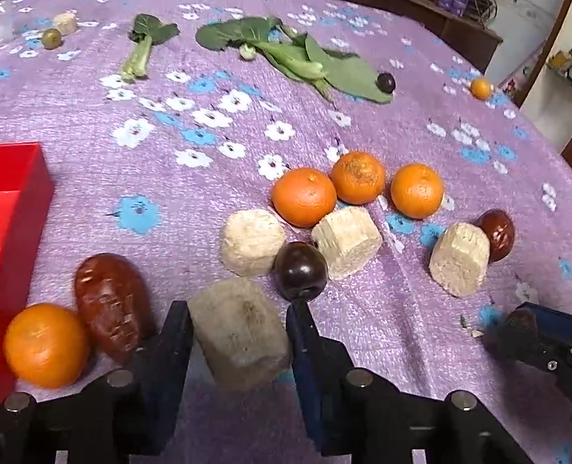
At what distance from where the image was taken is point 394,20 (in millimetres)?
581

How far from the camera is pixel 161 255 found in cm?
16.1

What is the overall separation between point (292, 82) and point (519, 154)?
0.285 meters

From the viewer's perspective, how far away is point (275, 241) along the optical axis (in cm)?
16.3

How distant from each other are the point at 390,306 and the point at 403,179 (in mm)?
81

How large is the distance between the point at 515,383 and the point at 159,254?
0.213m

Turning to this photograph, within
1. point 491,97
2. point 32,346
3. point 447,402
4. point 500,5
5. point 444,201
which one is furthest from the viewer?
point 500,5

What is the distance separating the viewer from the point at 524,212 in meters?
0.272

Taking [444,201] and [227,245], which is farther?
[444,201]

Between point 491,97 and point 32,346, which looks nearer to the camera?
point 32,346

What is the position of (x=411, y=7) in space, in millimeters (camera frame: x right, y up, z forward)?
(564, 929, 1194)

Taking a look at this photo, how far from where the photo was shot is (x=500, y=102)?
0.440 metres

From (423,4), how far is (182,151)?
1.471 metres

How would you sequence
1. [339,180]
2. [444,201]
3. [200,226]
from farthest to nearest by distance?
[444,201], [339,180], [200,226]

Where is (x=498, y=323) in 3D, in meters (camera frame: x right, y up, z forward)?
(0.134, -0.057, 0.186)

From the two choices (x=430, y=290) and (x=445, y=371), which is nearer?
(x=445, y=371)

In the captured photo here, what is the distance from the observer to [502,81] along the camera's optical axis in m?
1.237

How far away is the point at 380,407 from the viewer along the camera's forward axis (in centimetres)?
7.0

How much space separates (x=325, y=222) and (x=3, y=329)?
15.0cm

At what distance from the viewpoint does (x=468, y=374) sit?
6.26 inches

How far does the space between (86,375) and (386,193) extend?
20.4cm

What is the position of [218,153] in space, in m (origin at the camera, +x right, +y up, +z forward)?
(-0.042, 0.049, 0.215)

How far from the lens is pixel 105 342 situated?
4.41 inches
